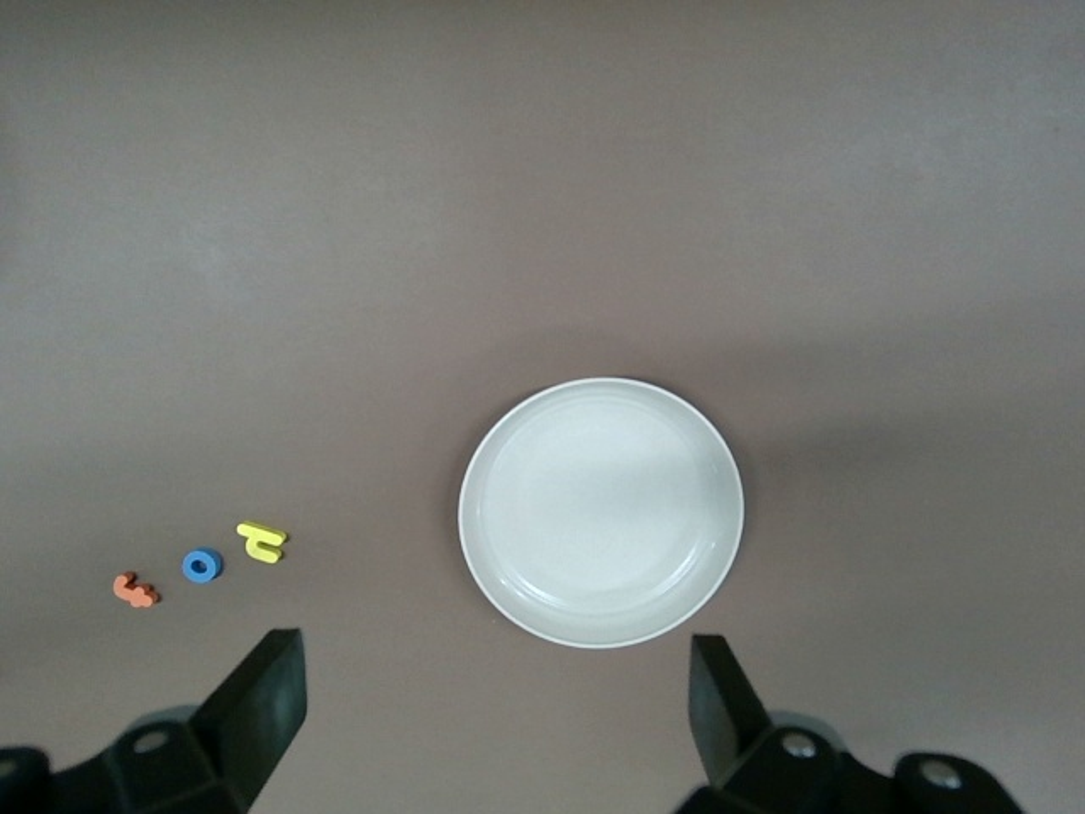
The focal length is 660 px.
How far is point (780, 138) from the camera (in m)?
0.429
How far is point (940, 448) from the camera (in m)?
0.472
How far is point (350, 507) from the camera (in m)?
0.476
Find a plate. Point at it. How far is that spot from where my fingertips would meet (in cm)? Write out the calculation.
Where the fingertips would meet: at (503, 648), depth ≈ 16.4 cm
Plate: at (600, 496), depth ≈ 47.2 cm
Ahead = object depth − fingertip depth = 47.2 − 16.4 = 30.8 cm
Right of the fingertips ≈ 5.0 cm
Down from the fingertips ≈ 0.2 cm
Straight-line distance = √(ahead² + right² + down²) = √(30.8² + 5.0² + 0.2²) = 31.2 cm
